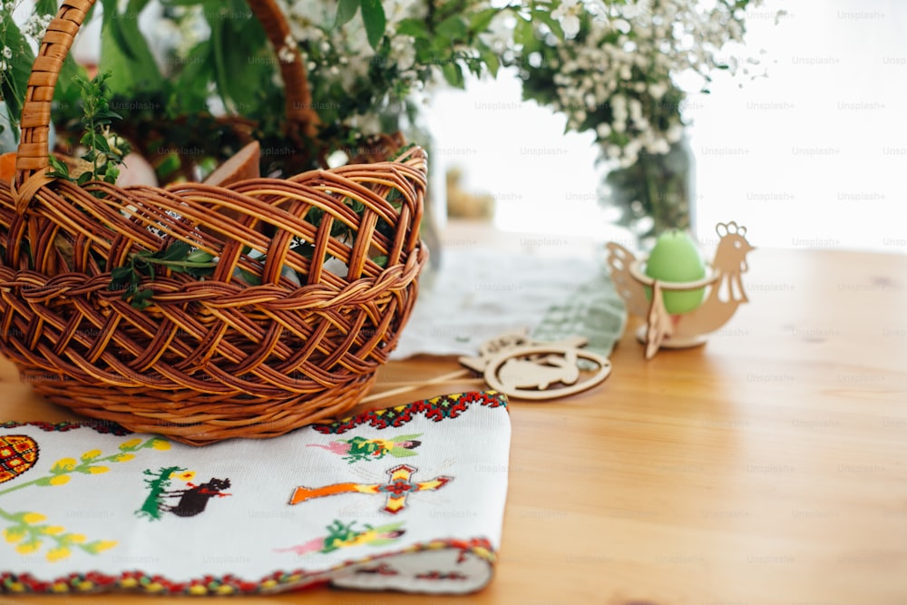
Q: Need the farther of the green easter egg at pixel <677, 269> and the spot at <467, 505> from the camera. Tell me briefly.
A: The green easter egg at pixel <677, 269>.
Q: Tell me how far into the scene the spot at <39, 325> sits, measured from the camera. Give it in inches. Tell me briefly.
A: 28 inches or so.
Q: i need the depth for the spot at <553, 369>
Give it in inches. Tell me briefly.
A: 32 inches.
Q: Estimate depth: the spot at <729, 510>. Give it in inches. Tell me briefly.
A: 27 inches.
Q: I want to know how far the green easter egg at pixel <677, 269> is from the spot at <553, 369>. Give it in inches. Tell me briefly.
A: Roughly 4 inches.
